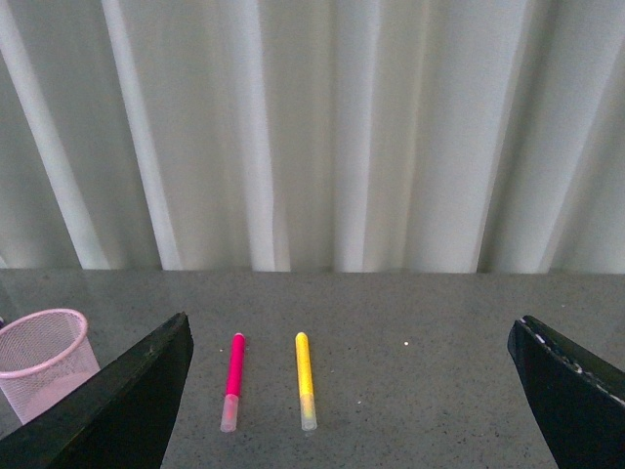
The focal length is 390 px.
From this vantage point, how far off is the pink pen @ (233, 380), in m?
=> about 0.433m
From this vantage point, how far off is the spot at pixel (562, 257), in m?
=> about 0.667m
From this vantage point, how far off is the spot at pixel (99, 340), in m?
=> about 0.511m
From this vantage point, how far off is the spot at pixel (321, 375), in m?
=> about 0.451m
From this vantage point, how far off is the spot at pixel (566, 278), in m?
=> about 0.618m
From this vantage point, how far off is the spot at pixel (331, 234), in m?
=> about 0.663m
